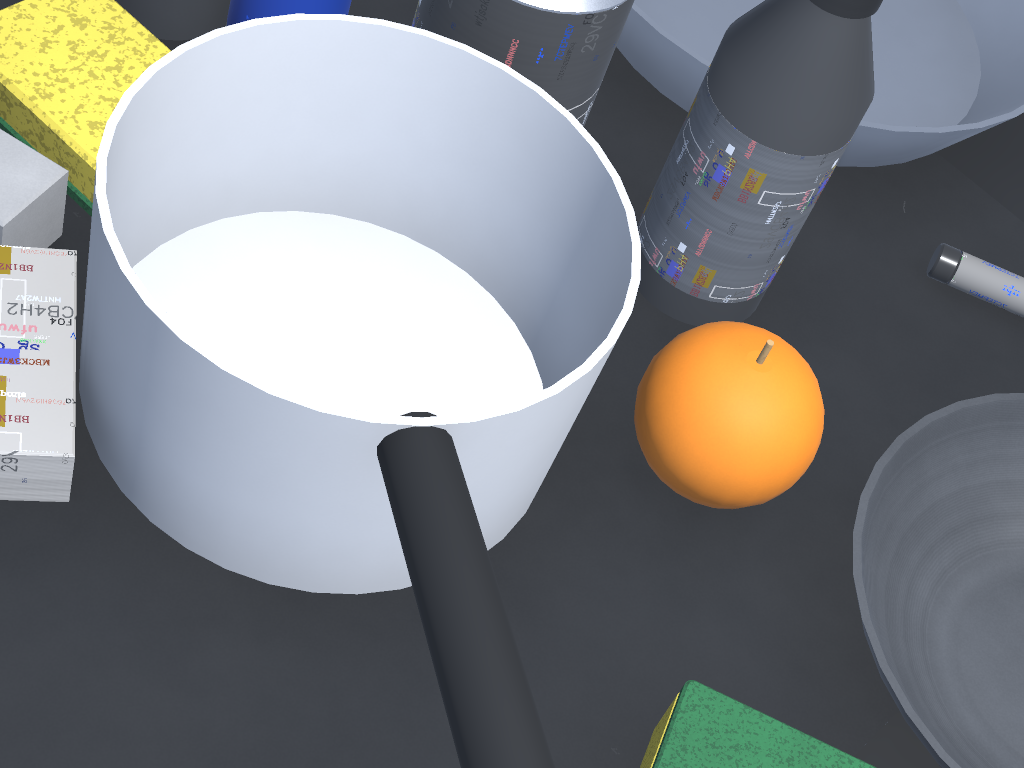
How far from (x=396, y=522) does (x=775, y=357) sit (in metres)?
0.172

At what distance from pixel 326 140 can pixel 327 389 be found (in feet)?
0.299

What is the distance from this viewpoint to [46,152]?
0.655 metres

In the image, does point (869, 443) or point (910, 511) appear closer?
point (910, 511)

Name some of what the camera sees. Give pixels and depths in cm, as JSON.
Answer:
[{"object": "pot", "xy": [361, 292], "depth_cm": 66.3}]

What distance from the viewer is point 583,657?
597mm

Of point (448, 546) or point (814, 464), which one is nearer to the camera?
point (448, 546)

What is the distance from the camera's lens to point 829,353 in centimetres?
71.1

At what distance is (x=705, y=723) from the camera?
1.819ft

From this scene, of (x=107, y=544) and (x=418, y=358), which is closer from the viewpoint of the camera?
(x=107, y=544)

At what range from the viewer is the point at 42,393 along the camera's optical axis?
1.881 ft

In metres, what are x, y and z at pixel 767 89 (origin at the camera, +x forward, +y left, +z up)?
(0.618, -0.086, 0.099)

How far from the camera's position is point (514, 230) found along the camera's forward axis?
25.75 inches

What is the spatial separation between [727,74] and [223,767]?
283mm

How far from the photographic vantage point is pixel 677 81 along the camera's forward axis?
75.9 centimetres

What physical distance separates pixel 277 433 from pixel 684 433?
15.2 centimetres

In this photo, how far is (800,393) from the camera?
2.019ft

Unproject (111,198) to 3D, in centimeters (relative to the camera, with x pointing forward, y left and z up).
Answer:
(58.3, 12.7, 5.9)
